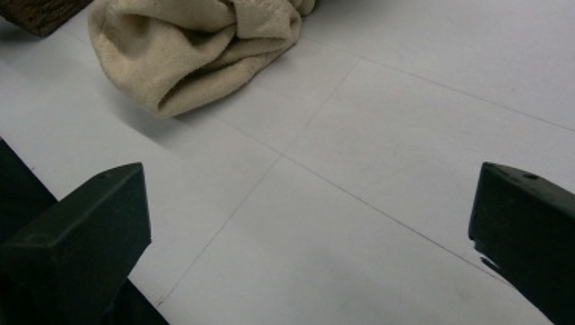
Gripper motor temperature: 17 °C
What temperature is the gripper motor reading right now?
The gripper motor is reading 17 °C.

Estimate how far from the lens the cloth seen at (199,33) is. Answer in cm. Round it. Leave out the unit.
22

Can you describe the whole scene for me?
A crumpled beige cloth lies on a white surface marked with thin straight lines. Two dark gripper fingers reach in from the left and right sides, and part of something brown and textured shows in the top left corner.

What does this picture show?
It shows a robot gripper's two dark fingers open over a white surface with a rumpled beige cloth on it.

